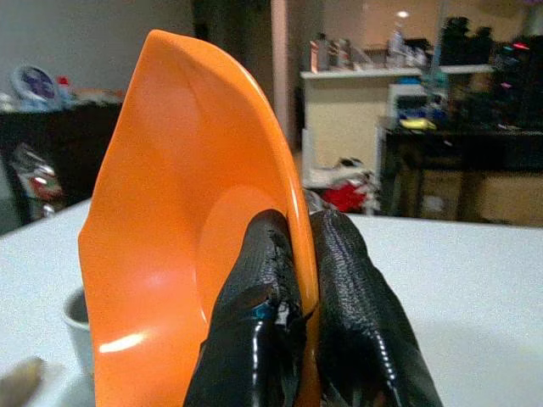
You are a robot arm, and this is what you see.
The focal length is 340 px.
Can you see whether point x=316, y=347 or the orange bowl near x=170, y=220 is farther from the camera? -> the orange bowl near x=170, y=220
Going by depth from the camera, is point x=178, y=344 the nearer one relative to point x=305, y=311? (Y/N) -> N
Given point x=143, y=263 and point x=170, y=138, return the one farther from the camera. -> point x=143, y=263
